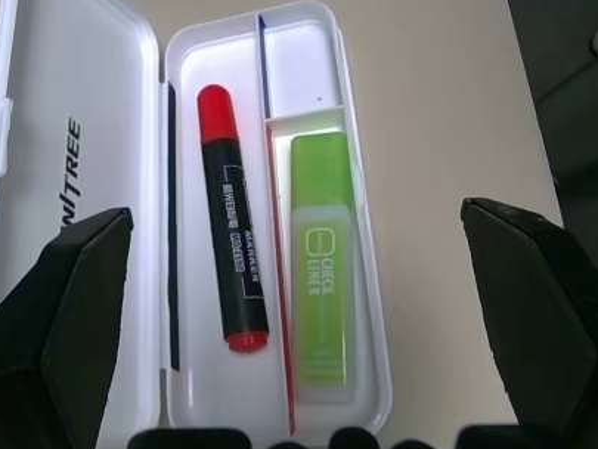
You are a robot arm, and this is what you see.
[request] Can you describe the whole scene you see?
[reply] An open white plastic case lies on a beige surface between my two dark gripper fingers. Inside it, a black marker with a red cap sits on the left and a green highlighter sits in a compartment on the right. A dark area is visible beyond the edge of the surface at the upper right.
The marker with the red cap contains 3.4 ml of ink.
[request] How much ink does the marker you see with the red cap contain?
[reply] 3.4 ml of ink.
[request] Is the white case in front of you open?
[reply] Yes, the white case is open.
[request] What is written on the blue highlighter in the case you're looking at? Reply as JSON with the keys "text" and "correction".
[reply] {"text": "CHECK LINER", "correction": "The highlighter is green, not blue."}
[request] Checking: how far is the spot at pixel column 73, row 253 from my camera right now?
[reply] 9.5 cm, roughly.
